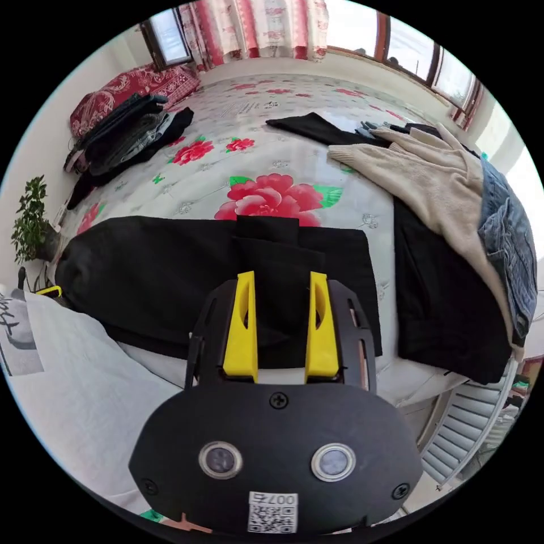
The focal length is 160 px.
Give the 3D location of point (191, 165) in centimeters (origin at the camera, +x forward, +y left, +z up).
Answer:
(43.6, 28.8, 39.3)

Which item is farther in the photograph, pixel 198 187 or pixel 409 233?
pixel 198 187

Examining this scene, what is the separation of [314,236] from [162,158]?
0.737 metres

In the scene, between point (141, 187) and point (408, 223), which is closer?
point (408, 223)

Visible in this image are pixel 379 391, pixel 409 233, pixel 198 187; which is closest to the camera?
pixel 379 391

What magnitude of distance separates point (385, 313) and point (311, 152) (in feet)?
1.690

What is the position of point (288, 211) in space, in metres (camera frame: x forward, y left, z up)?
(0.350, -0.036, 0.154)

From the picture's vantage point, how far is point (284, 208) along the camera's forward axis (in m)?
0.352

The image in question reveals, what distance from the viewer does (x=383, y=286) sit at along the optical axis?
292mm

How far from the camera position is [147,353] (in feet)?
0.904

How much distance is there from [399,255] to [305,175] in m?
0.320

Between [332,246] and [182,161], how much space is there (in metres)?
0.618

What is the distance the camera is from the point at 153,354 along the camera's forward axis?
10.80 inches

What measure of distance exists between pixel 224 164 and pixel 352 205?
1.326 feet

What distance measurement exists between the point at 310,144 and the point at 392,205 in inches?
13.44

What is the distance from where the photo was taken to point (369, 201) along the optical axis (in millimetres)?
352

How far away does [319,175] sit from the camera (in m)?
0.382

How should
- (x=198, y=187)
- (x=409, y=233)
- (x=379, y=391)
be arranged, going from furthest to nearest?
(x=198, y=187) → (x=409, y=233) → (x=379, y=391)

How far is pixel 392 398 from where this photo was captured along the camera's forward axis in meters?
0.225

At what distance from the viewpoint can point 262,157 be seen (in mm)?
417

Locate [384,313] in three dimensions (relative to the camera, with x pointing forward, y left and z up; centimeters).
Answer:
(27.7, -23.2, -7.5)

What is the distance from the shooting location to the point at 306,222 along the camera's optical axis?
33.8 centimetres

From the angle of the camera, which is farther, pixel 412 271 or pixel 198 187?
pixel 198 187
